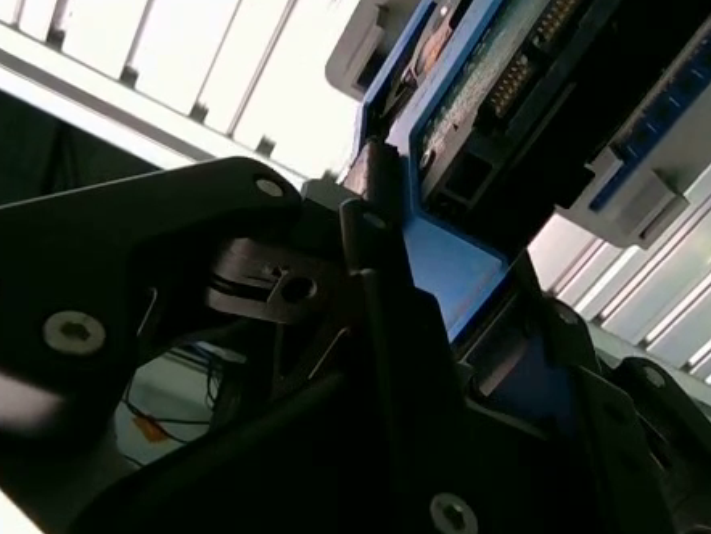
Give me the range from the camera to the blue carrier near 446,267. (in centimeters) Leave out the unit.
13.5
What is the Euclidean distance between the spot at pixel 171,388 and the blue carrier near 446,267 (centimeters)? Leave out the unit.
136.5
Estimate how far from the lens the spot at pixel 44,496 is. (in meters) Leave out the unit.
0.069
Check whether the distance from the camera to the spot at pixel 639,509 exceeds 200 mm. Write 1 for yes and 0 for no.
0
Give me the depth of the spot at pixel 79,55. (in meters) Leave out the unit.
0.338
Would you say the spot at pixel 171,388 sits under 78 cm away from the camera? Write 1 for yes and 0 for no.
0
